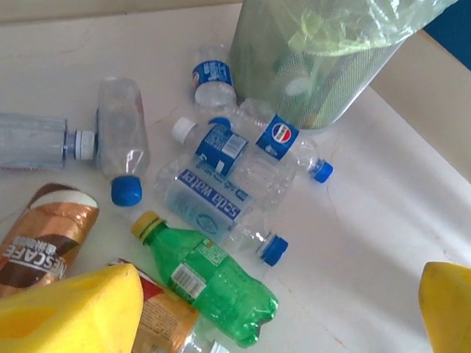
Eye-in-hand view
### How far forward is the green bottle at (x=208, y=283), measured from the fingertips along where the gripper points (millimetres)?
That'd be 174 mm.

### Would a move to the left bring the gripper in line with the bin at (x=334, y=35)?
no

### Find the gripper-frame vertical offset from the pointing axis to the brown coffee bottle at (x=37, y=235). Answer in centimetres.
Move 12.5 cm down.

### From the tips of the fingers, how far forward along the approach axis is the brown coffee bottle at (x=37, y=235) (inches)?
Roughly 6.6 in ahead of the tips.

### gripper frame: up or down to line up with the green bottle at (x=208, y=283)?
It's down.

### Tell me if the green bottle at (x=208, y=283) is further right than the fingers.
no

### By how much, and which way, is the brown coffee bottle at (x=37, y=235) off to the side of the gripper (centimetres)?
Around 19.9 cm left.

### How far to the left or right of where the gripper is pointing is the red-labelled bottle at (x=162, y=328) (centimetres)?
About 9.3 cm left, I think.

